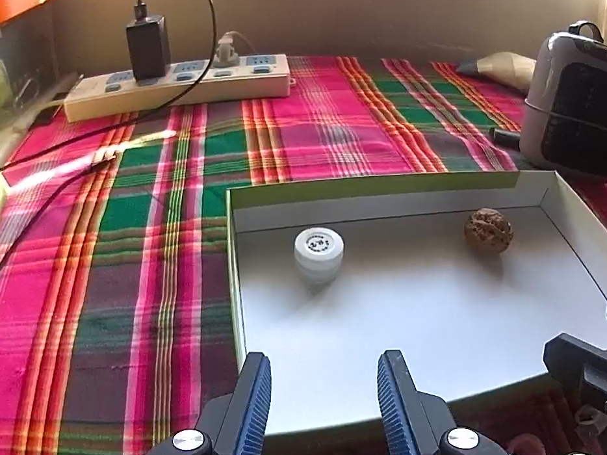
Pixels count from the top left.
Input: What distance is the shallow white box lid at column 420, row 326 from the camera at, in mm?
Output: approximately 206 millimetres
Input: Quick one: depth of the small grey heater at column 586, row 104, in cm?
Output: approximately 26.6 centimetres
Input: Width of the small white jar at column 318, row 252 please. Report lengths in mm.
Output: approximately 26 millimetres
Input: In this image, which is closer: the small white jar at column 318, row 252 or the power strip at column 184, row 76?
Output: the small white jar
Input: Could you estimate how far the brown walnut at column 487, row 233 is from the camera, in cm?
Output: approximately 22.9 centimetres
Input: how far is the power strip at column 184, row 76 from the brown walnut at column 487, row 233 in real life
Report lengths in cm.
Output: approximately 32.8 centimetres
